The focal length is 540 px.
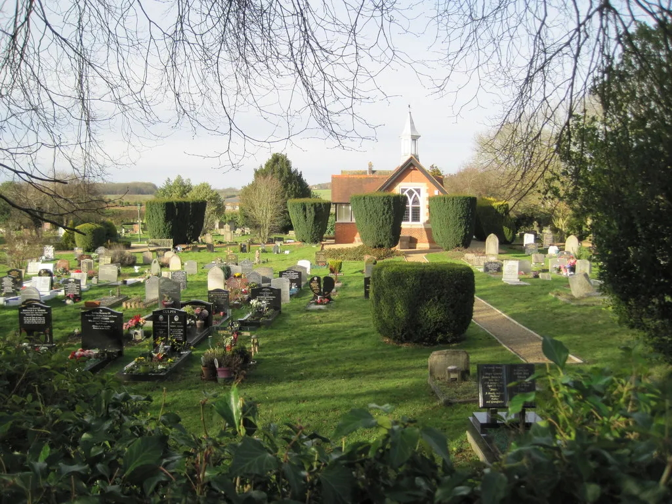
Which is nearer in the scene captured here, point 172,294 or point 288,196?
point 172,294

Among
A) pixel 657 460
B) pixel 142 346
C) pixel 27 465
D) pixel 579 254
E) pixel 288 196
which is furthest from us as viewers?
pixel 288 196

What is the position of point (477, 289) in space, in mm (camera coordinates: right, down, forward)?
(5301, 1414, 20406)

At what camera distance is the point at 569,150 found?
4.92 m

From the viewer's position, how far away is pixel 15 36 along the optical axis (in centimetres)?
382

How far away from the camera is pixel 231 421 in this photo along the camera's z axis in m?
2.08

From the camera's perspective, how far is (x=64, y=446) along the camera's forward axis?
8.38 ft

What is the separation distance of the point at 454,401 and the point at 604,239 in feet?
11.0

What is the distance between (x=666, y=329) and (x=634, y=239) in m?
1.35

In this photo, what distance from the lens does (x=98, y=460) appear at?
7.25ft

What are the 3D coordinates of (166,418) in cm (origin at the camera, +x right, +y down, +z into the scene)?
(-78, 77, 251)

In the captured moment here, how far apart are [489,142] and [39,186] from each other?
3963 mm

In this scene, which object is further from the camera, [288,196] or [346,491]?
[288,196]

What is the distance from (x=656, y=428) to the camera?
1596 millimetres

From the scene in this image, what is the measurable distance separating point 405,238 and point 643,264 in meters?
28.1

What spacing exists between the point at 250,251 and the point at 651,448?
3622 centimetres

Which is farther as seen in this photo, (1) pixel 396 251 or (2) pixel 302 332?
(1) pixel 396 251

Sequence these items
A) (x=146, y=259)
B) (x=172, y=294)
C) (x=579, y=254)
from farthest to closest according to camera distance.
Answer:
(x=146, y=259), (x=579, y=254), (x=172, y=294)

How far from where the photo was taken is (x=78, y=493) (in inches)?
75.5

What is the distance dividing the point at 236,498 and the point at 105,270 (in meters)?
23.7

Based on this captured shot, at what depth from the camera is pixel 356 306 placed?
1750 cm

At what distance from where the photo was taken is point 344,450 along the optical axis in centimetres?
214

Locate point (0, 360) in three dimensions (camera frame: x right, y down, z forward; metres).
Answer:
(-2.13, 0.69, 3.46)
